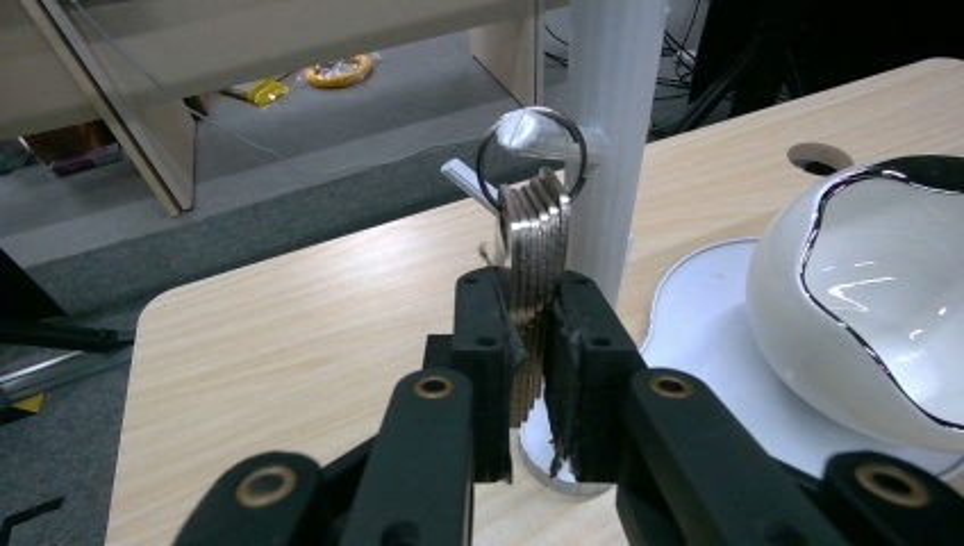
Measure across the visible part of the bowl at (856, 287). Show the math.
Physical size: about 11.6 cm
Edge pixels: (854, 169), (854, 428)
Size in pixels = 428 - 169 = 259 px
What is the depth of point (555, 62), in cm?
193.7
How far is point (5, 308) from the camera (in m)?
1.089
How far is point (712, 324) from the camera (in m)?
0.295
